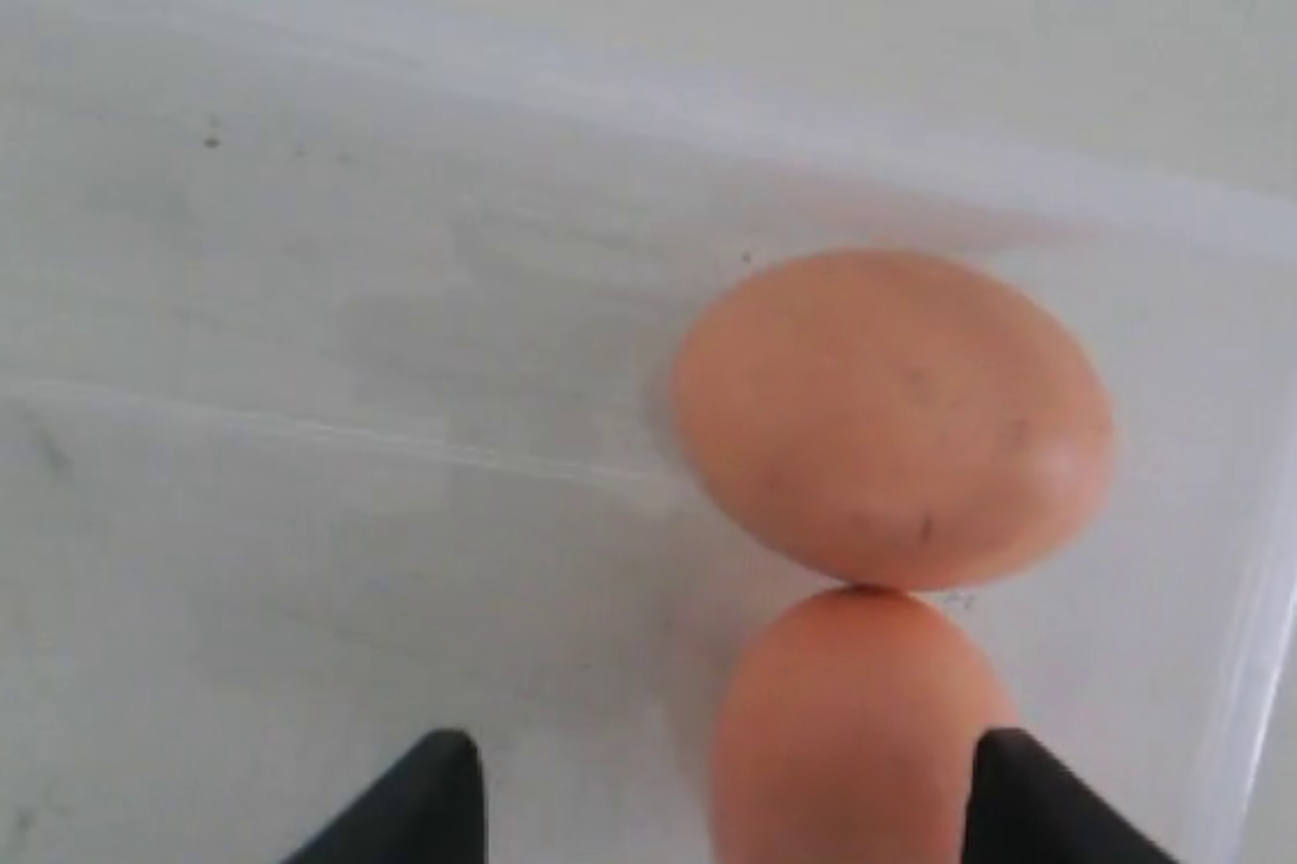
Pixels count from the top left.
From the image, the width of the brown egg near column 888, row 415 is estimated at 5.6 cm.
